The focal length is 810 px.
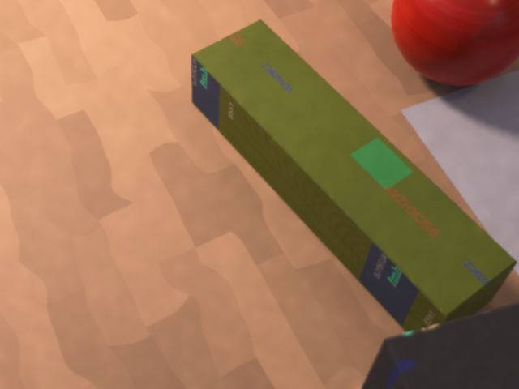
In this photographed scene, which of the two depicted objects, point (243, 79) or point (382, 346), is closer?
point (382, 346)

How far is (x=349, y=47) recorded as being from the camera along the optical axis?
463mm

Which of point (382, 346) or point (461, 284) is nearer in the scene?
point (382, 346)

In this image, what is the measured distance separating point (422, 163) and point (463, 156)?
0.02 metres

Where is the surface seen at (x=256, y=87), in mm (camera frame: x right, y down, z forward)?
(-1, -52, 391)

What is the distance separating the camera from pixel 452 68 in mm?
415

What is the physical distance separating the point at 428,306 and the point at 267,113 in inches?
4.62

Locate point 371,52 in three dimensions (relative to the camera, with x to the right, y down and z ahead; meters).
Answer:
(0.064, -0.081, 0.462)

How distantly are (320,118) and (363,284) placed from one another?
8.0cm

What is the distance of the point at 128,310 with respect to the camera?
0.36m

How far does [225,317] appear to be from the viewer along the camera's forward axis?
0.36m

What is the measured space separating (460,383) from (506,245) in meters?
0.22

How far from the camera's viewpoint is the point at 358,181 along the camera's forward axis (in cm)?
36.4

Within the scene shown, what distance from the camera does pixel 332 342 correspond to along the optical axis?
1.183ft

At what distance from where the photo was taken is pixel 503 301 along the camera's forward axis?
1.239 feet

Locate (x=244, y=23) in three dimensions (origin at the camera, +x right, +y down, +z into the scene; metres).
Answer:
(-0.009, -0.099, 0.469)

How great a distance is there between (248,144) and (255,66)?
0.04 metres

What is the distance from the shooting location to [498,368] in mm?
191

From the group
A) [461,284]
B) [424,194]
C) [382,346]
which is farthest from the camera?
[424,194]

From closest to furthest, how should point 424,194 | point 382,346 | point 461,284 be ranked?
point 382,346, point 461,284, point 424,194

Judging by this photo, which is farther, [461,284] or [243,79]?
[243,79]

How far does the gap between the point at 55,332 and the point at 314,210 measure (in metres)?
0.13

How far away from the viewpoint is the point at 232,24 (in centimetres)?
46.7
